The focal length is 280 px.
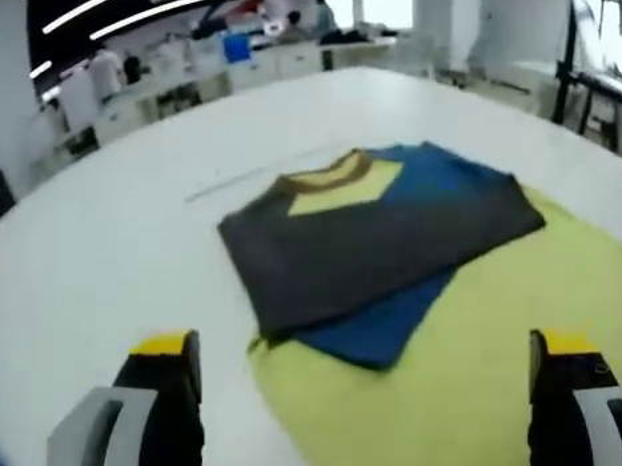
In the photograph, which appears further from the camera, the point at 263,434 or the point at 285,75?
the point at 285,75

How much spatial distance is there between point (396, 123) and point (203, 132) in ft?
1.381

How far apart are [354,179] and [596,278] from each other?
0.972 feet

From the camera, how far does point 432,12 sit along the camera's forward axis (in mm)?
2966

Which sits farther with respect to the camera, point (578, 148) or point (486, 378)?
point (578, 148)

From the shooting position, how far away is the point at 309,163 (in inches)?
15.41

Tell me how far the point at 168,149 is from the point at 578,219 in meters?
0.721

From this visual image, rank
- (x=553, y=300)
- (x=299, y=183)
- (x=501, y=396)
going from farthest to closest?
(x=299, y=183)
(x=553, y=300)
(x=501, y=396)

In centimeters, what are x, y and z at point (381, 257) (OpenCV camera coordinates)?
(5.9, 2.1, 23.4)

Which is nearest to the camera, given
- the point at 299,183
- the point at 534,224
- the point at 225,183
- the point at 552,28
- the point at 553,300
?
the point at 553,300

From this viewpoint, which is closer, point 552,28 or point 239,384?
point 239,384

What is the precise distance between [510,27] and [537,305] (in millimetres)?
4841

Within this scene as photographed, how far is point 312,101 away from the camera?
0.635 meters

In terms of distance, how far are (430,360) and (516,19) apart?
491.3 cm

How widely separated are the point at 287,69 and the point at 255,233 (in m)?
2.211

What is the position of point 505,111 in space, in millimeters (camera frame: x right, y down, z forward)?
(447, -286, 503)

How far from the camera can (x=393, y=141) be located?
16.20 inches

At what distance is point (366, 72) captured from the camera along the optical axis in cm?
87.5

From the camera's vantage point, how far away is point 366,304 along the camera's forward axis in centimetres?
20.2

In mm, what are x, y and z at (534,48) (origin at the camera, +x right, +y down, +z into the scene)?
(3138, -2708, 2472)

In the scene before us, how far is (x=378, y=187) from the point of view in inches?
12.39

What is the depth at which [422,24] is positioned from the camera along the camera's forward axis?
3261mm

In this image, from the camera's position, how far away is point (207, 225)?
315 mm
